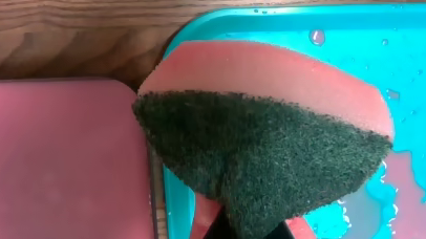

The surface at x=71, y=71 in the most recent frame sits 0.223 m from the camera.
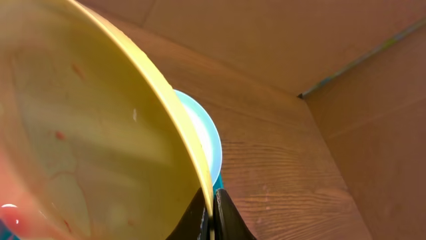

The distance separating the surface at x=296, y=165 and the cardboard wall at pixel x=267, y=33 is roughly 0.368 m.
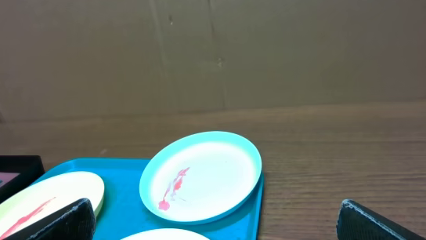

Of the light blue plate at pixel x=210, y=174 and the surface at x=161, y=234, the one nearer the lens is the surface at x=161, y=234.
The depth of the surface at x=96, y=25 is 0.653 m.
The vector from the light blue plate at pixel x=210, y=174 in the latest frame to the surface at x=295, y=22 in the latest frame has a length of 0.364 m.
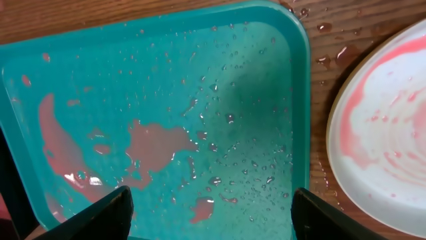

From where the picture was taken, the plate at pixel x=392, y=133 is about 0.182 m away.
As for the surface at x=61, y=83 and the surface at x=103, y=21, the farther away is the surface at x=61, y=83.
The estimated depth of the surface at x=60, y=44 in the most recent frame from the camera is 0.256 m.
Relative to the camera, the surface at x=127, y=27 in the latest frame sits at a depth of 0.225 m.
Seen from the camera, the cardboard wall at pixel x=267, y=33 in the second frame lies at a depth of 0.577 m.
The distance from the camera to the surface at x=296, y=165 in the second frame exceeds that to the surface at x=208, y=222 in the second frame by 0.526 m.
